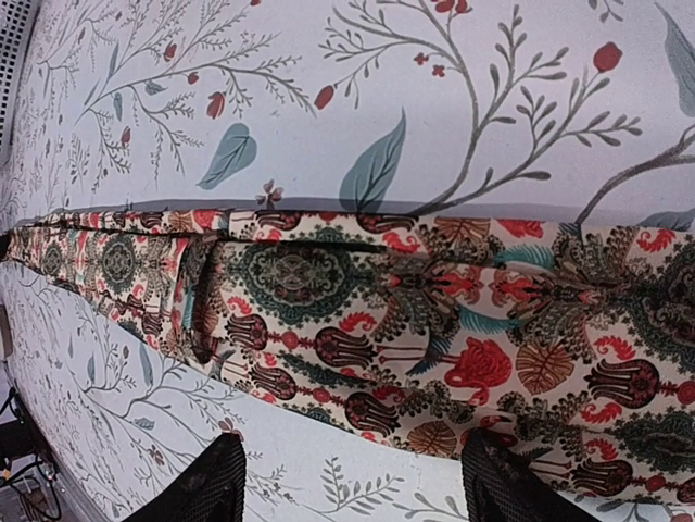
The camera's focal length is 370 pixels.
left or right of the gripper, the printed fabric at (408, 332)? Use a full sentence.
To center on the printed fabric at (408, 332), the arm must translate right.

Project the fingertip-to-printed fabric at (408, 332) vector onto the approach axis: how long is it? Use a full sentence.
Along where the gripper points, the separation between its tips and the printed fabric at (408, 332) is 1.4 centimeters.

